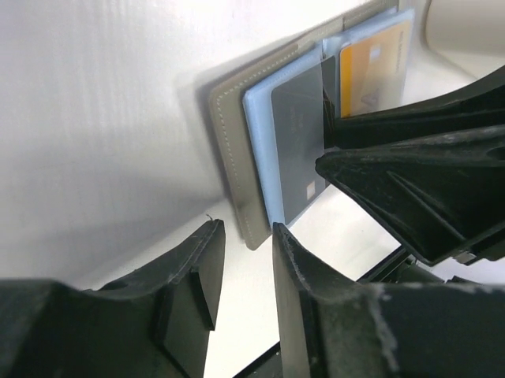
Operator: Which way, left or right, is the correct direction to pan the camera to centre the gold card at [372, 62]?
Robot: right
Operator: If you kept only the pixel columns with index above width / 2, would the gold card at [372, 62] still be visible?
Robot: yes
